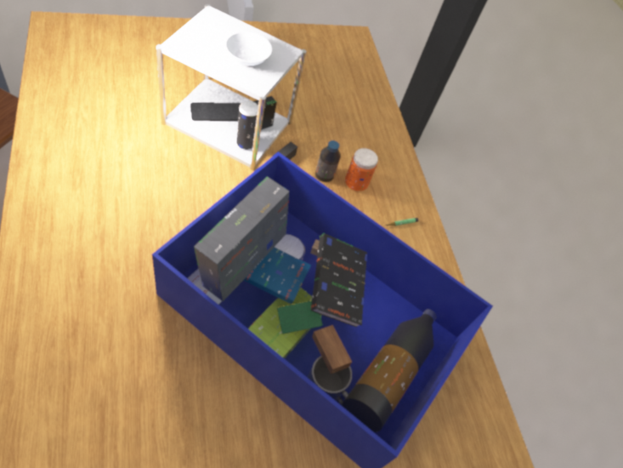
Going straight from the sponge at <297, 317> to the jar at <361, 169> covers 48 cm.
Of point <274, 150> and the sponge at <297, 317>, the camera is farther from point <274, 150>.
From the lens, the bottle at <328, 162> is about 143 cm away.
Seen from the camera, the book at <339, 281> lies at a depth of 116 cm.
